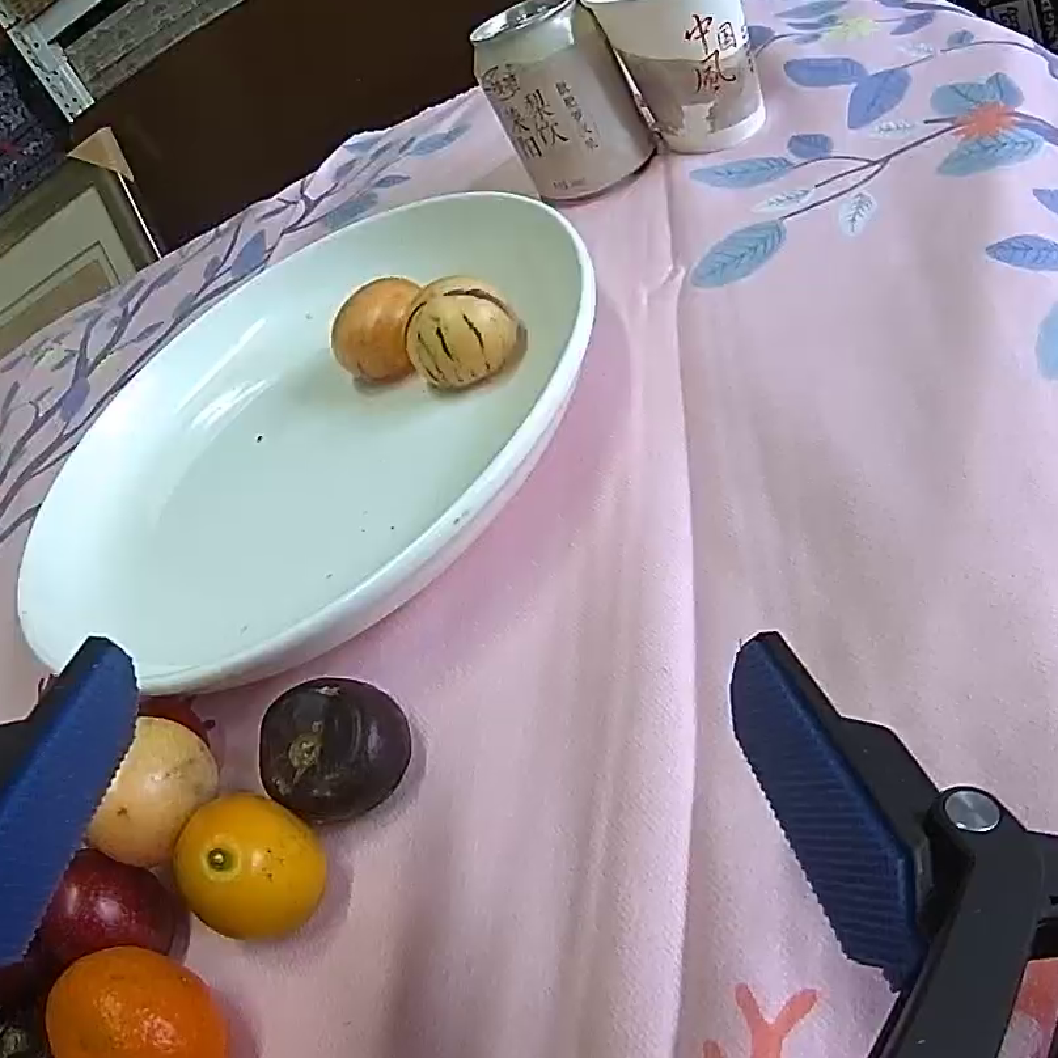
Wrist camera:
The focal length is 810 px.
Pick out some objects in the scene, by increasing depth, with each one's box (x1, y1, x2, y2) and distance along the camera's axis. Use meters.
1. yellow orange fruit: [173, 794, 327, 939], 0.156 m
2. white oval plate: [18, 192, 596, 693], 0.305 m
3. yellow orange fruit: [331, 276, 419, 384], 0.309 m

